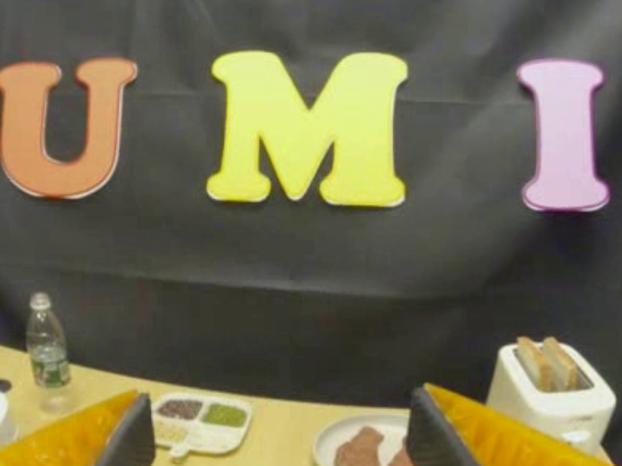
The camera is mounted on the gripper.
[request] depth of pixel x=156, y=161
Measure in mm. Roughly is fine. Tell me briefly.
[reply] Roughly 932 millimetres.
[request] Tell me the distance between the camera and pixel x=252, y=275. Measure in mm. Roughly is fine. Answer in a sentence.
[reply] It's about 942 millimetres away.
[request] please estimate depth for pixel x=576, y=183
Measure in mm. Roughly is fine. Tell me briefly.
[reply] 860 millimetres.
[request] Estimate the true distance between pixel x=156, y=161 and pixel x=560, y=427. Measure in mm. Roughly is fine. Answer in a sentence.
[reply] It comes to 836 millimetres.
